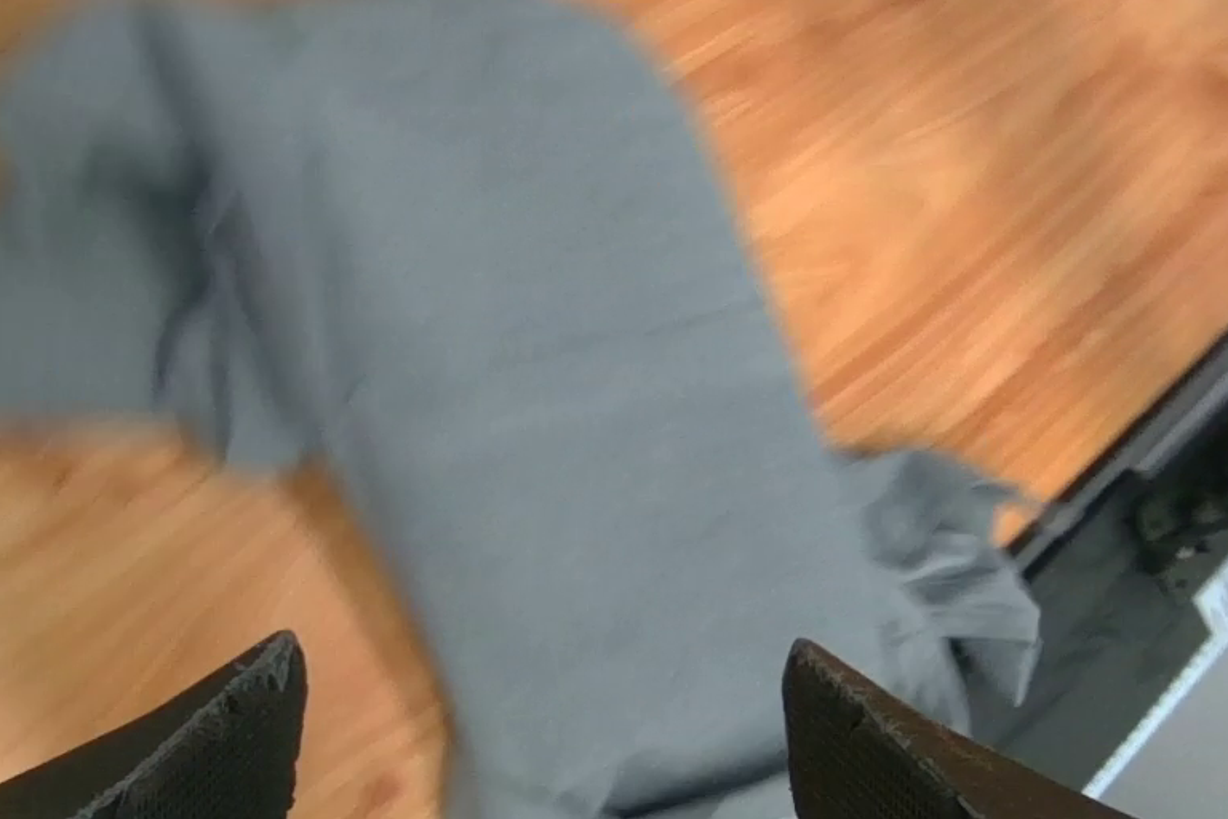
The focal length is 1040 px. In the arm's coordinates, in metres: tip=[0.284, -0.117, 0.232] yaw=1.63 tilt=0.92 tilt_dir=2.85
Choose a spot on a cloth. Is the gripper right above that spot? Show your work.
Cloth: at (350, 245)
Spot straight below the gripper: (271, 567)
Gap right in the picture ~ 0.026 m
Gap up in the picture ~ 0.114 m
Picture right, in the arm's axes = (cos(yaw), sin(yaw)) = (cos(1.63), sin(1.63)) = (-0.059, 0.998)
Picture up, in the arm's axes = (-sin(yaw), cos(yaw)) = (-0.998, -0.059)
Move = gap right * picture right + gap up * picture up = 0.026 * (-0.059, 0.998) + 0.114 * (-0.998, -0.059) = (-0.115, 0.019) m
Target = tip + move = (0.284, -0.117) + (-0.115, 0.019) = (0.169, -0.098) m
Length of the move = sqrt((-0.115)**2 + 0.019**2) = 0.117 m
Lined up (within 0.02 m)? 0.117 >= 0.02, so no
